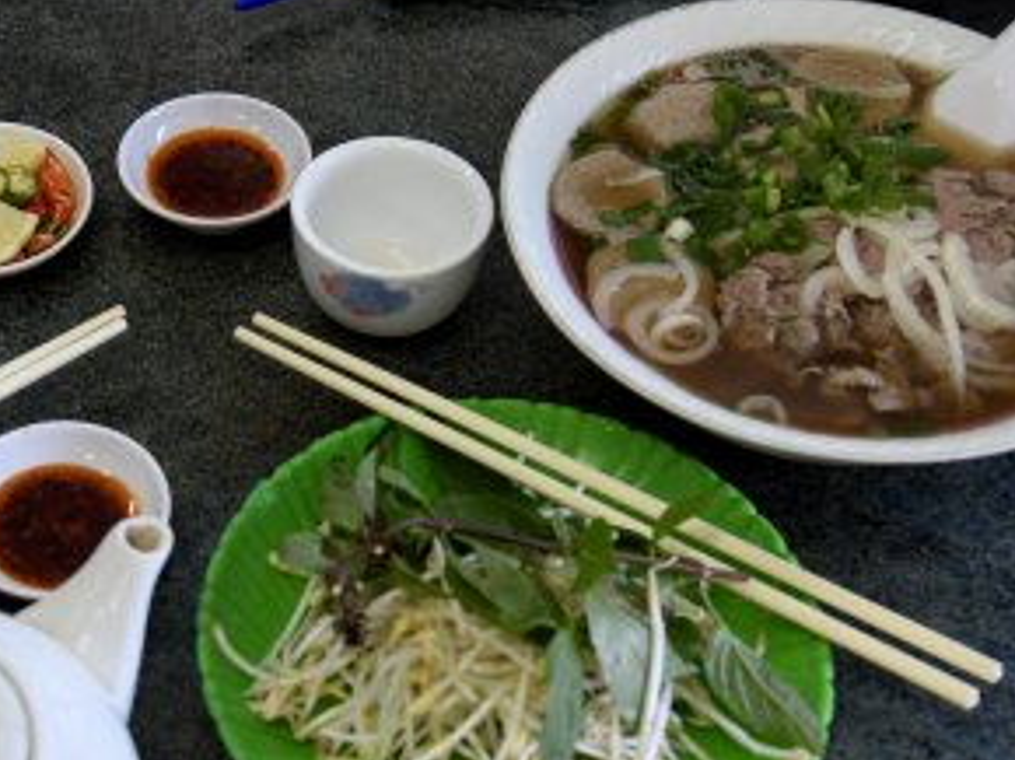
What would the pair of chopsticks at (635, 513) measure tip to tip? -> 267 millimetres
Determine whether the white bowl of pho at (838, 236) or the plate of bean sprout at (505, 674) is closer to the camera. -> the plate of bean sprout
